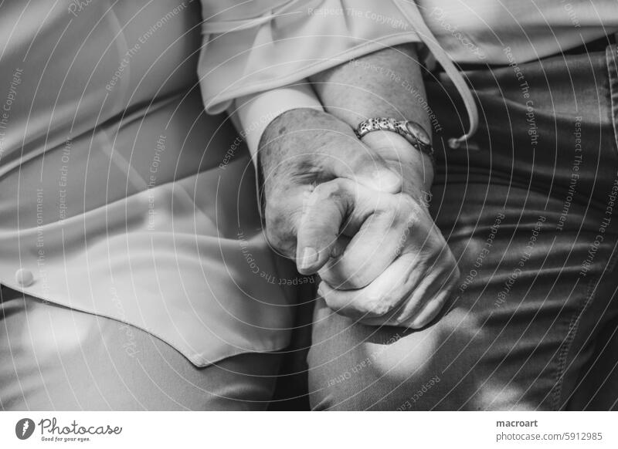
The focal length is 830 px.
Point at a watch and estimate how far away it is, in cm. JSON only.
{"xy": [401, 129], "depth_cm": 66.2}
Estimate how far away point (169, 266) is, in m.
0.668
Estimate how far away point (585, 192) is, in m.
0.702
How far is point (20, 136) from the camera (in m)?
0.663
